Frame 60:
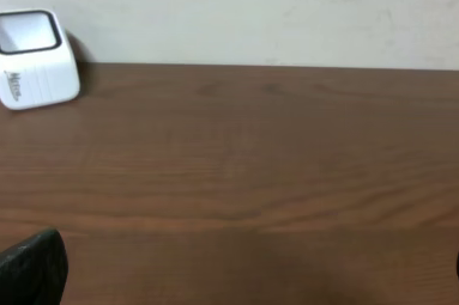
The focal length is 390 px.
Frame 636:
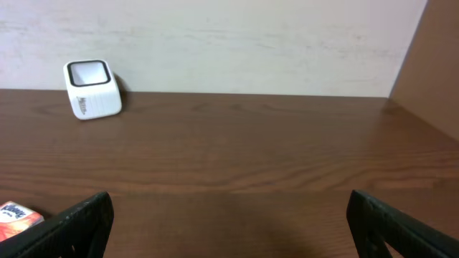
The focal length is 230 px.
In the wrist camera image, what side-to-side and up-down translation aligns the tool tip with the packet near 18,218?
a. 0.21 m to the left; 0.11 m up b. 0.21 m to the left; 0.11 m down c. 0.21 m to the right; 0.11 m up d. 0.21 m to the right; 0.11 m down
b
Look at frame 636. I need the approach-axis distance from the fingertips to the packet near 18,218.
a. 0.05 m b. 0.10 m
b
